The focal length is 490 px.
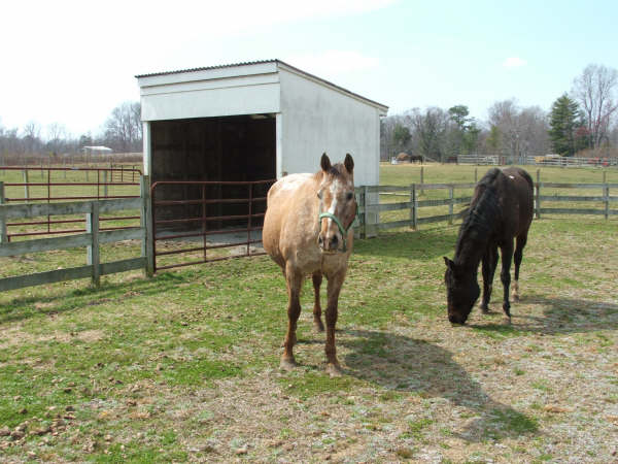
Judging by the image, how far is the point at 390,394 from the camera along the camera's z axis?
11.9 feet

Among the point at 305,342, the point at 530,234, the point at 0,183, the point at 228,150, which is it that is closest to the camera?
the point at 305,342

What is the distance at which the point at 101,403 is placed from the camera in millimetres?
3395

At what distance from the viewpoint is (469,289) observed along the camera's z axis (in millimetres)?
5062

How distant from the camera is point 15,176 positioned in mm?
35844

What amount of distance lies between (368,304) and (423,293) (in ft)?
3.23

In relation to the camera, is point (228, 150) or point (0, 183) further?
point (228, 150)

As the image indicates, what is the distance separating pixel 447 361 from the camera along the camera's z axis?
14.1 feet

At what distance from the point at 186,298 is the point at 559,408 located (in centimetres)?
432

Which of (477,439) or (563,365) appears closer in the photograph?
(477,439)

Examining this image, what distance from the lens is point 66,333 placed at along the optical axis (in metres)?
4.80

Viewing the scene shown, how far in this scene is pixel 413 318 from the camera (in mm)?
5531

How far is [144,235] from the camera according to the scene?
23.9 ft

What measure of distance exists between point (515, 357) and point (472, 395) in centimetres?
100

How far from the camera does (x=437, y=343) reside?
474cm

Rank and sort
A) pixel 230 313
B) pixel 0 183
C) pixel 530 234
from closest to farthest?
1. pixel 230 313
2. pixel 0 183
3. pixel 530 234

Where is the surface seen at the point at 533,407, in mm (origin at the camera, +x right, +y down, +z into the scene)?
(1553, 1217, 3418)

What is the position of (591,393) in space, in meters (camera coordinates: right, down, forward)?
(2.09, 1.19, 3.64)

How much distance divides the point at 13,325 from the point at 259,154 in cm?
1011

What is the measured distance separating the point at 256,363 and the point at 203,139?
10.2 metres

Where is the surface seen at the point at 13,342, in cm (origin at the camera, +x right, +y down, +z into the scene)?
(-270, 101, 451)

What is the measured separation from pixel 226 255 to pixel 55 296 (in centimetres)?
346

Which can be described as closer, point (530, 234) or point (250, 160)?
point (530, 234)
